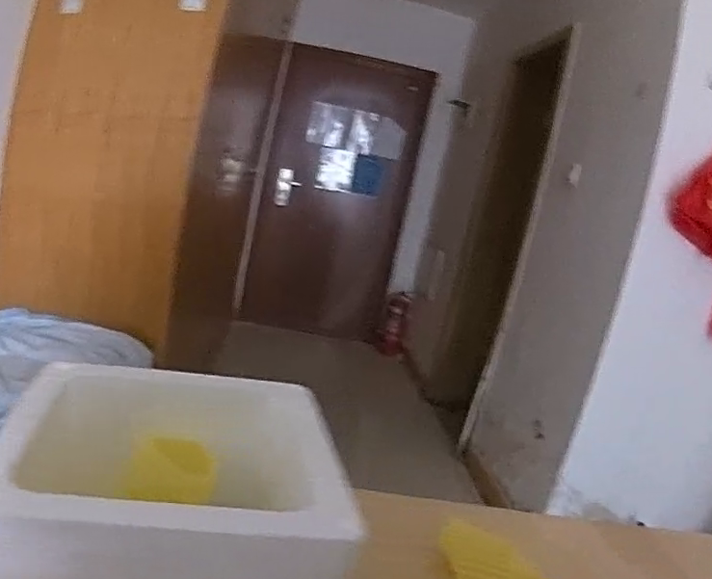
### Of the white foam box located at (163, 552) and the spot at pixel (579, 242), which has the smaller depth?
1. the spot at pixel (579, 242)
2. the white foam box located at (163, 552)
2

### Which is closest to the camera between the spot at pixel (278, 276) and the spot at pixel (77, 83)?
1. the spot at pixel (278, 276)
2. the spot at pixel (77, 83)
2

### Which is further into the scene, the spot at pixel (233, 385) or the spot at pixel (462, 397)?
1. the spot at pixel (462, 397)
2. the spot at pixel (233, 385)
1

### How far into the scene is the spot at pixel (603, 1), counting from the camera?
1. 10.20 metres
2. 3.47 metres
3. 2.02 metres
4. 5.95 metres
3

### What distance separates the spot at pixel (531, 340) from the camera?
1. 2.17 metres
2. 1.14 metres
1

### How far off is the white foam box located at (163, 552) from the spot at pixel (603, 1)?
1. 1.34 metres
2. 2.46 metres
2

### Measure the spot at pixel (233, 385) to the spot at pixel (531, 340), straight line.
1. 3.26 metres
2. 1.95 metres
2

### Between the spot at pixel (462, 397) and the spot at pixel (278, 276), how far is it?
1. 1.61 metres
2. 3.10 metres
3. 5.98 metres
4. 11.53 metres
1

